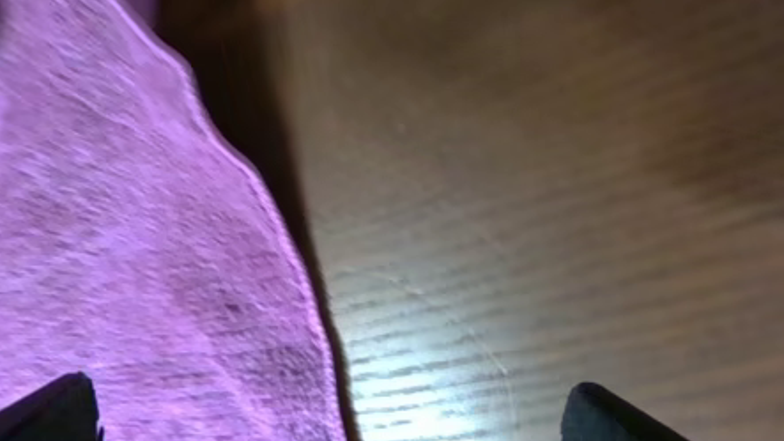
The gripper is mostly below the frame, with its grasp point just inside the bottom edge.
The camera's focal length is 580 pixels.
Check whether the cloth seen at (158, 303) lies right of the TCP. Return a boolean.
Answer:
false
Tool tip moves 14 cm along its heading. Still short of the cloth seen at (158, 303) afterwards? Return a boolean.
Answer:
false
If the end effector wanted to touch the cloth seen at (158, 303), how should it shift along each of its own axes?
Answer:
left by 5.8 cm, down by 3.8 cm, forward by 9.2 cm
